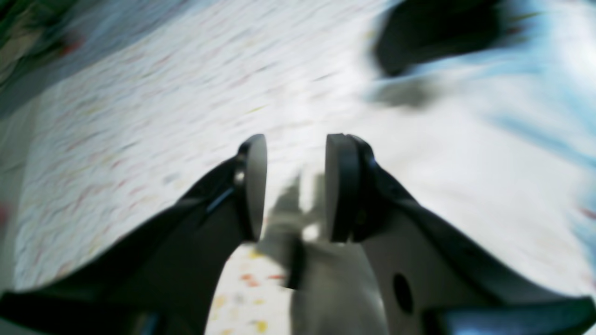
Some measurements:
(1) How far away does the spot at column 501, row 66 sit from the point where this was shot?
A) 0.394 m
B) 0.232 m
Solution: B
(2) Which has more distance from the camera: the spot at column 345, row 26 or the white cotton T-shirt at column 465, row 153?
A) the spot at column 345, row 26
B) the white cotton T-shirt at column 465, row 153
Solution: A
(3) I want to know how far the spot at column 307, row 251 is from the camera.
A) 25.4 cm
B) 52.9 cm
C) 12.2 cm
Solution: A
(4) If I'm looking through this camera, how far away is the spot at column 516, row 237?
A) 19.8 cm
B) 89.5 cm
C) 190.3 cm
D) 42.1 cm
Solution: A
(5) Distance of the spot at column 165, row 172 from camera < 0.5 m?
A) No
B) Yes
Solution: B
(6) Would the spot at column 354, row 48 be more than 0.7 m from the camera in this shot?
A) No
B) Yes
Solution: A
